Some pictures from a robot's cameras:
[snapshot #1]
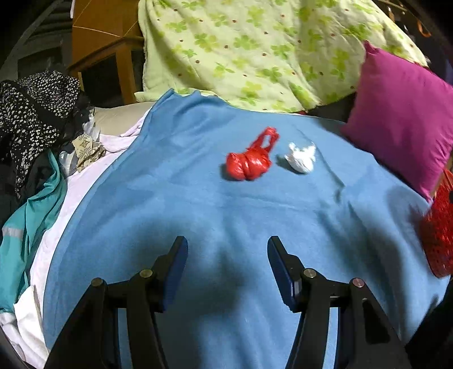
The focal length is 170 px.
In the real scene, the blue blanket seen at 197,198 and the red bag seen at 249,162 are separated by 4 inches, point to point.
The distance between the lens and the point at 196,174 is 13 inches.
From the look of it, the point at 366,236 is 8 inches from the camera.
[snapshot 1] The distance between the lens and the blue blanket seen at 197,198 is 11 inches.
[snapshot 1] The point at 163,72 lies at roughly 29 inches from the camera.
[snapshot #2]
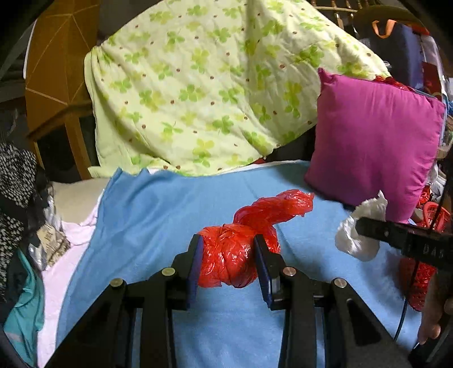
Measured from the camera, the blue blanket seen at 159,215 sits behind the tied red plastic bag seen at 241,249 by 13 inches.
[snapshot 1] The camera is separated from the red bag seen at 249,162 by 11 inches.
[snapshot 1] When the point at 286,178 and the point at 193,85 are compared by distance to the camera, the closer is the point at 286,178.
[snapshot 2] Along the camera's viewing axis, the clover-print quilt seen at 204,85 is 29 inches out.
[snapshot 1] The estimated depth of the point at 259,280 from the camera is 7 inches.
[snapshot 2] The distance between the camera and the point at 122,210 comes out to 17 inches.
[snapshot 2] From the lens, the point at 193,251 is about 4 inches away.
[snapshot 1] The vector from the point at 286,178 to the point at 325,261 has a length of 7 inches.
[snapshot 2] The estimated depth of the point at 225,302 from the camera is 10 inches.
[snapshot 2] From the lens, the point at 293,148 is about 31 inches away.
